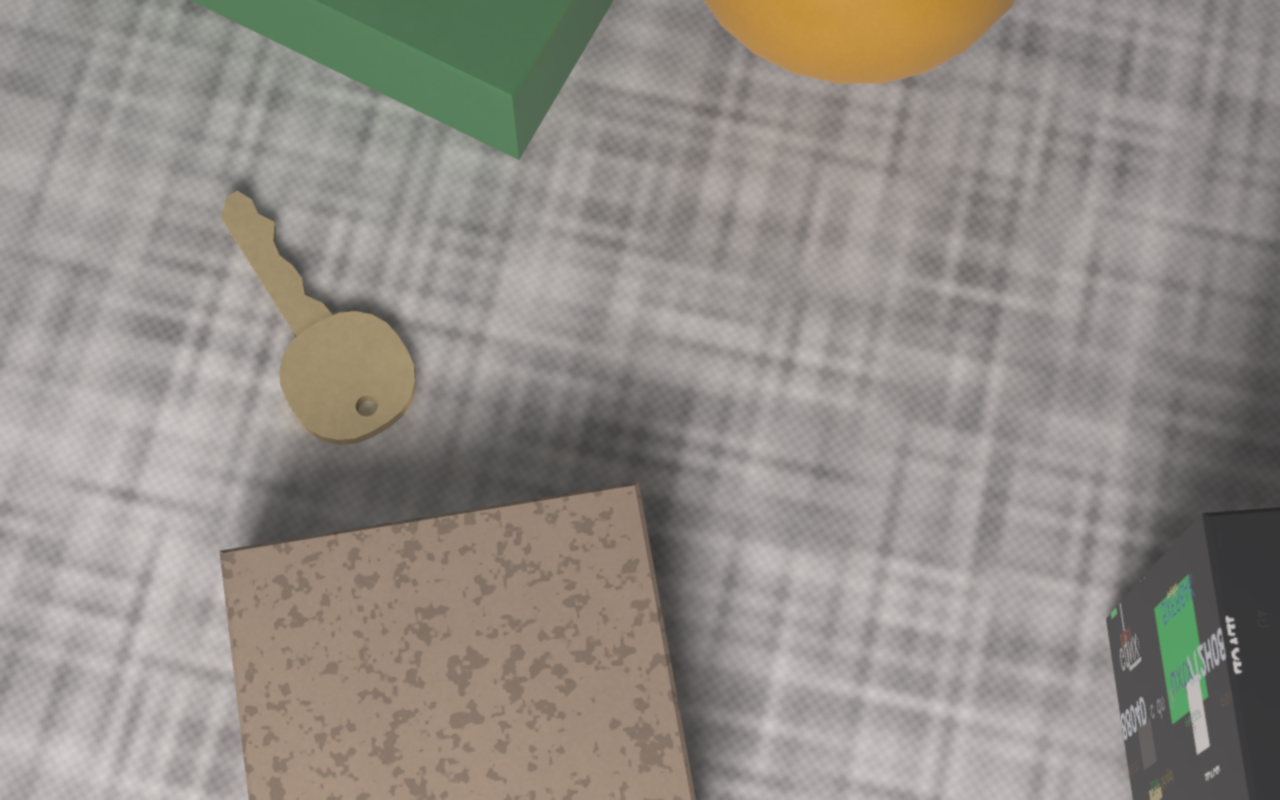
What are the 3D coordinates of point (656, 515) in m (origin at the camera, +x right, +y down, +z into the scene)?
(0.003, 0.021, 0.402)

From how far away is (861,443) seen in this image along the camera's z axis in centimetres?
40.6

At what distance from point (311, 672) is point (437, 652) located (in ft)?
0.069

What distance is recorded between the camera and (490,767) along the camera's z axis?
36.6cm

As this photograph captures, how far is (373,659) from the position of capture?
1.219ft

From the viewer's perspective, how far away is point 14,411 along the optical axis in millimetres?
407

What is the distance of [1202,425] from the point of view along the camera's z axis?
0.408 m

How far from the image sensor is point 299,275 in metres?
0.413

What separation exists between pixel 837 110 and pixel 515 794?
0.146 meters

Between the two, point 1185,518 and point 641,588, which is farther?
point 1185,518

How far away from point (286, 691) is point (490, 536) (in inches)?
1.66

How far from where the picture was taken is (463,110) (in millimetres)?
414

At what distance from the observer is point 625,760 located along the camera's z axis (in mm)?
366

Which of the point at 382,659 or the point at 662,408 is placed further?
the point at 662,408

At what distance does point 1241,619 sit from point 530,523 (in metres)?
0.119

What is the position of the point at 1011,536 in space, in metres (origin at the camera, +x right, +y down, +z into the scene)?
(0.066, 0.024, 0.401)

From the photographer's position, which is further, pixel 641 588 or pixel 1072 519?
pixel 1072 519
